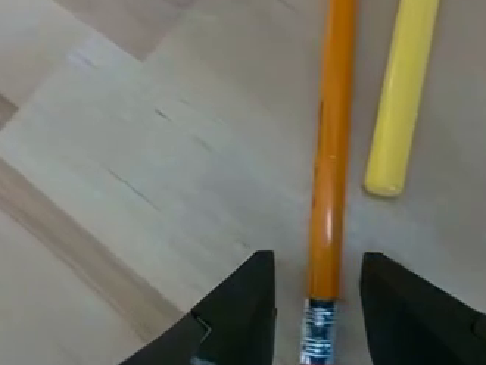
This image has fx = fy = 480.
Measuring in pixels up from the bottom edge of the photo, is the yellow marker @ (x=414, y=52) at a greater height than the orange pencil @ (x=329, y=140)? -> Yes
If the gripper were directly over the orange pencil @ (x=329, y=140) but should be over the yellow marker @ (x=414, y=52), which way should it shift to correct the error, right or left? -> Right
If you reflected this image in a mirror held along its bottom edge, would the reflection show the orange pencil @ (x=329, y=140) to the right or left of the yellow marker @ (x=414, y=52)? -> Left
